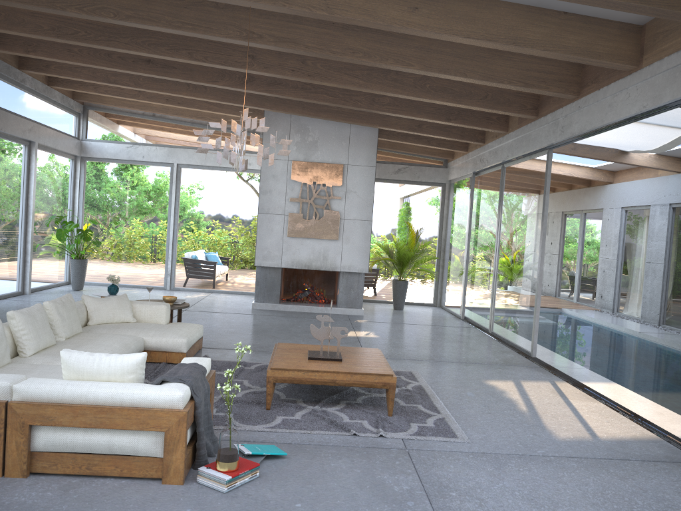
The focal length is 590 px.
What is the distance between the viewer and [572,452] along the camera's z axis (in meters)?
4.26

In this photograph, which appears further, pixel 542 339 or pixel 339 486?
pixel 542 339

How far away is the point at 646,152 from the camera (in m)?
10.9

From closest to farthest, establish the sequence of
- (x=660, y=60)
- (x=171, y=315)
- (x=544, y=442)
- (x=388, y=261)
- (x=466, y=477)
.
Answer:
(x=466, y=477)
(x=544, y=442)
(x=660, y=60)
(x=171, y=315)
(x=388, y=261)

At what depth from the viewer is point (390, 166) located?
12648 millimetres

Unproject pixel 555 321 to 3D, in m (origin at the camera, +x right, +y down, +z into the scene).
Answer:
(4.43, 1.36, 12.15)

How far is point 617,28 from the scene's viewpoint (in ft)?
17.4

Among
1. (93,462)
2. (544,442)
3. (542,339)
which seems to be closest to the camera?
(93,462)

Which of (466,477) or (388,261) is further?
(388,261)

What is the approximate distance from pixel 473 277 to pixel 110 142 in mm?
7928

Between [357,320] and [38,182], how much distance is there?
20.8 ft

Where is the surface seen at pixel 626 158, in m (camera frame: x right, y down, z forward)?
(5.63, -1.90, 11.59)

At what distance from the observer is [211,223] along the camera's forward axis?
1256cm

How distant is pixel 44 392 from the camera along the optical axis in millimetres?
3265

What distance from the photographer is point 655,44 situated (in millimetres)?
5080

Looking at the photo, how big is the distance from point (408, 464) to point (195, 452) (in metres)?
1.35

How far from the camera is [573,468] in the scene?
3.96 meters

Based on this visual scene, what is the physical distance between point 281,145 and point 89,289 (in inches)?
194

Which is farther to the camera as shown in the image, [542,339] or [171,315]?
[542,339]

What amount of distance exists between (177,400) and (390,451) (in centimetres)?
154

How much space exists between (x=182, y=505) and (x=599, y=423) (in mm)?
3602

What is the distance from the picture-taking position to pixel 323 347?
18.7ft

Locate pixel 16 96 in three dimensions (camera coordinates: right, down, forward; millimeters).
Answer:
(-5346, -2632, 9745)
